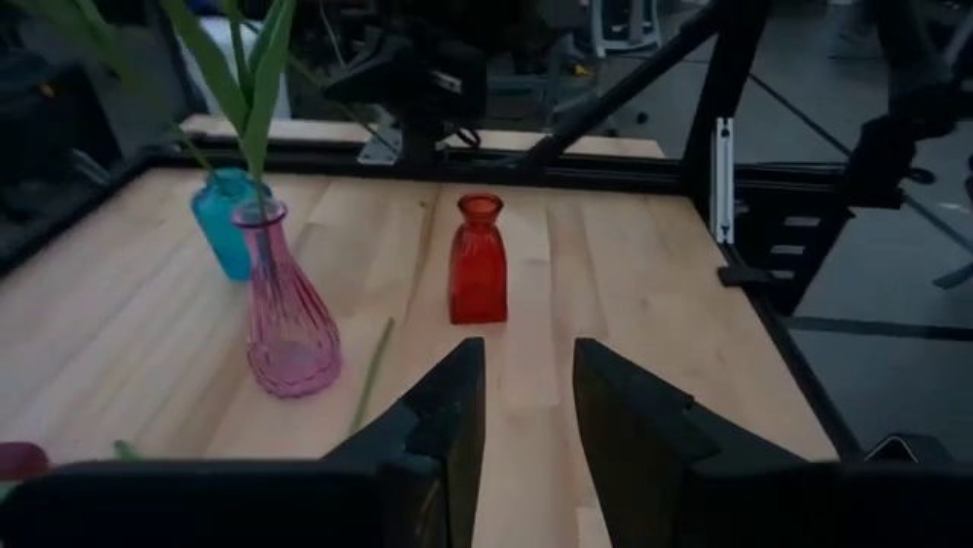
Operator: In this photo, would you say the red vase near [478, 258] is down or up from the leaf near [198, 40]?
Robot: down
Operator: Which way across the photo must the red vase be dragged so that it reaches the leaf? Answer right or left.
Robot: left
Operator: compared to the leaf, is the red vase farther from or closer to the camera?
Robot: farther
